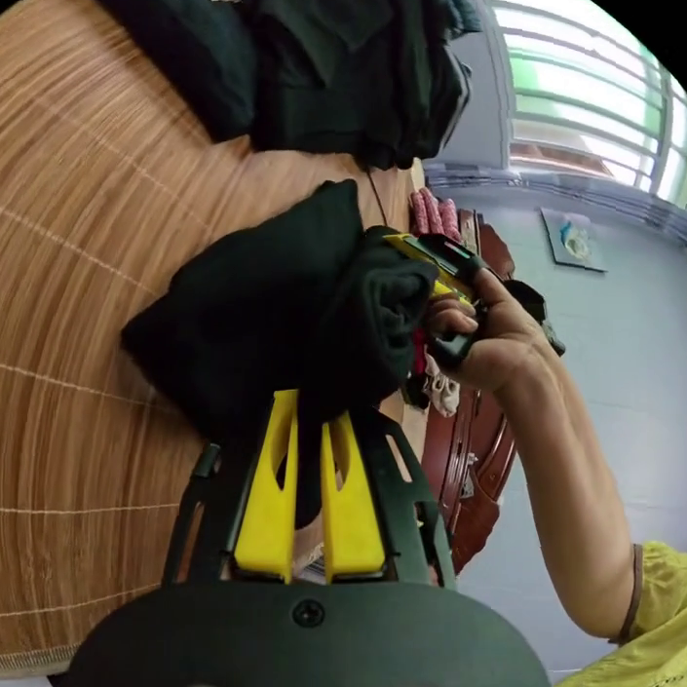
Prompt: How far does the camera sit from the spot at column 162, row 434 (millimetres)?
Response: The spot at column 162, row 434 sits about 123 millimetres away.

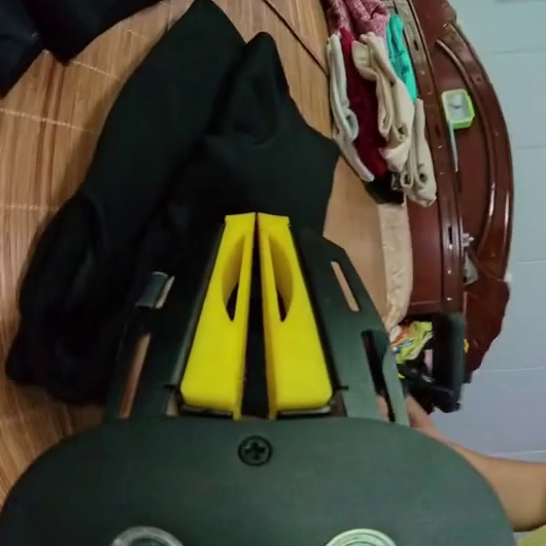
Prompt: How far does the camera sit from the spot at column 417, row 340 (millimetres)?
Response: The spot at column 417, row 340 sits about 944 millimetres away.

